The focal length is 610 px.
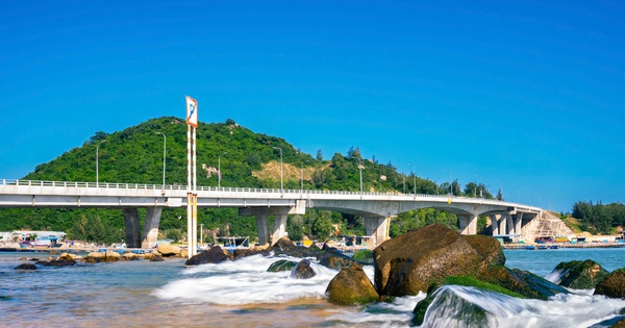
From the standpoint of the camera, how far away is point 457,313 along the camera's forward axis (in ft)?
51.0

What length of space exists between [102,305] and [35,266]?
3019 centimetres

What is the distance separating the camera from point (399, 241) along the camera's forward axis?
80.0 ft

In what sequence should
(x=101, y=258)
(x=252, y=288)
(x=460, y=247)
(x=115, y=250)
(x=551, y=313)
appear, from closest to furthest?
(x=551, y=313), (x=460, y=247), (x=252, y=288), (x=101, y=258), (x=115, y=250)

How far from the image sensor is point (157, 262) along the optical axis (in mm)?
52938

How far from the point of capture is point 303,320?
18172mm

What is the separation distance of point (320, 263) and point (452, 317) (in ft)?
65.6

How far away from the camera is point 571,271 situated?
85.4 ft

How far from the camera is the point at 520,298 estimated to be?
59.1 feet

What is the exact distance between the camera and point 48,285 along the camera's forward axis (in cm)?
3080

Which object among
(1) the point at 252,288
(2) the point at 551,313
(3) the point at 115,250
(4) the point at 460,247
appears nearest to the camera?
(2) the point at 551,313

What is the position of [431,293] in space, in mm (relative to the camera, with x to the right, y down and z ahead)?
(3491, 3781, 17969)

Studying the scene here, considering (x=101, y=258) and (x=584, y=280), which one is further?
(x=101, y=258)

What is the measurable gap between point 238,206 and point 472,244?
56.0 m

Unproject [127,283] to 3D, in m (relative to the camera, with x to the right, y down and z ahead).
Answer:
(-9.47, 6.14, 31.45)

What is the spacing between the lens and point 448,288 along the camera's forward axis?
16.8 m

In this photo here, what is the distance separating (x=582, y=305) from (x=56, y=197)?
51.0m

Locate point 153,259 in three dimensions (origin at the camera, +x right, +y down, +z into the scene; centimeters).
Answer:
(-1452, 876, 5609)

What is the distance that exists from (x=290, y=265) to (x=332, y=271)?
19.4ft

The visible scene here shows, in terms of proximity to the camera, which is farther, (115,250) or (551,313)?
(115,250)

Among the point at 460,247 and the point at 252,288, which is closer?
the point at 460,247

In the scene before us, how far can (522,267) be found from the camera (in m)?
47.4

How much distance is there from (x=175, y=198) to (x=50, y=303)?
4499 cm
